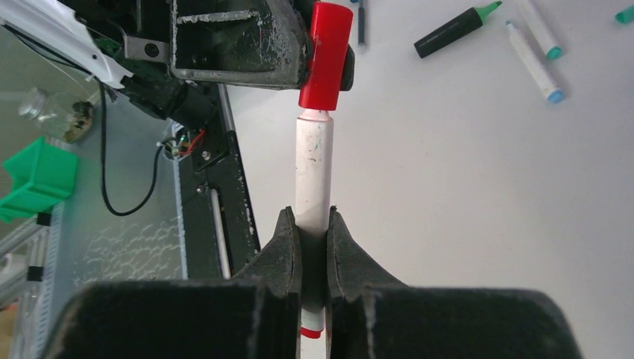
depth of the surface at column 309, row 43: 9.5 cm
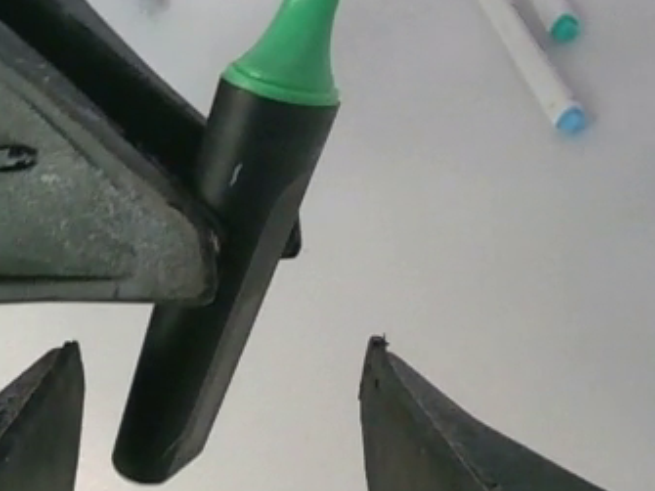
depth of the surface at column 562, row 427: 32.4 cm
